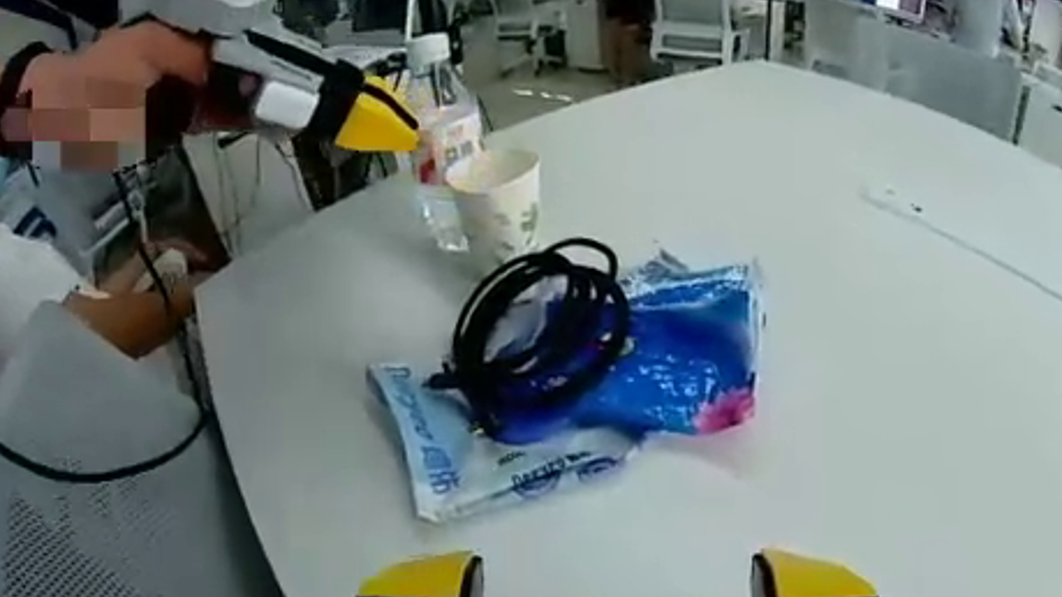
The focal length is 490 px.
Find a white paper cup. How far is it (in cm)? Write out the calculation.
Pixel: (500, 220)
Edges: (461, 218), (538, 192)
Size in the image = √((538 - 461)² + (218 - 192)²) = 81 px
True size ≈ 5.5 cm
Distance = focal length · true size / size in the image = 490 · 5.5 / 81 = 33.3 cm
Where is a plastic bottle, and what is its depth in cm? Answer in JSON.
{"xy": [450, 116], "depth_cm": 31.8}
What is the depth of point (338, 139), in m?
0.218
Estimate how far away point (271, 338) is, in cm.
32.6
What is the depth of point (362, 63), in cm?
43.9
